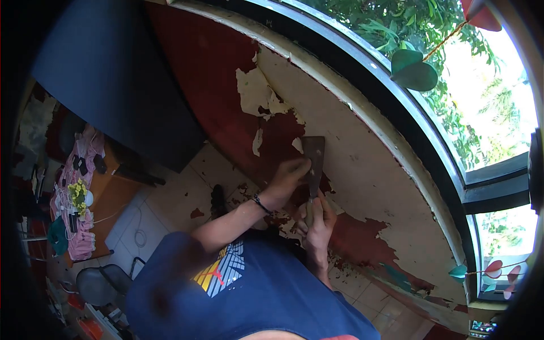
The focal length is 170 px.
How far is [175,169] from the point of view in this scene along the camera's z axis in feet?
4.55

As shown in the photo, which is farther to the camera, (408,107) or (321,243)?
(321,243)

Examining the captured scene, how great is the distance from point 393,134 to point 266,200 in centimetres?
25.4

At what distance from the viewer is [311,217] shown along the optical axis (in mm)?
330

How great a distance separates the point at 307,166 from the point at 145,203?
1666 mm

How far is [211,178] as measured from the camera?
147.0cm

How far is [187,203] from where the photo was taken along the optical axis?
1373 millimetres

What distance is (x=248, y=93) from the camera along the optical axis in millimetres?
285

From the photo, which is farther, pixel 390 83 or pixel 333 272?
pixel 333 272

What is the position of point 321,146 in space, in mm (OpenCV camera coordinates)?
(76, -42, 293)

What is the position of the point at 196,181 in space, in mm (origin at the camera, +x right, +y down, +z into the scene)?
(-722, 101, 1425)

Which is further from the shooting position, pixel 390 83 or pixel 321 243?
pixel 321 243

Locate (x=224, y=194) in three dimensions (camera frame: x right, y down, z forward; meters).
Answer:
(-0.465, 0.212, 1.452)

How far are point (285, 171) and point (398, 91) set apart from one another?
25.5cm

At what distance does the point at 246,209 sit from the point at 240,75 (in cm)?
25.9

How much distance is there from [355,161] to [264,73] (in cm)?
21.1

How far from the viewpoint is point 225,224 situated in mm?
356

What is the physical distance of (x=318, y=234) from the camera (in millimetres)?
308

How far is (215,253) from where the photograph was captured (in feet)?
1.13

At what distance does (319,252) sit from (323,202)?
0.340 feet

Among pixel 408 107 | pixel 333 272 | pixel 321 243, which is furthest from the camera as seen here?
pixel 333 272

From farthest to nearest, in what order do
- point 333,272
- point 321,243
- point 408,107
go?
1. point 333,272
2. point 321,243
3. point 408,107

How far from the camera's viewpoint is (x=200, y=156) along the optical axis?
4.776ft
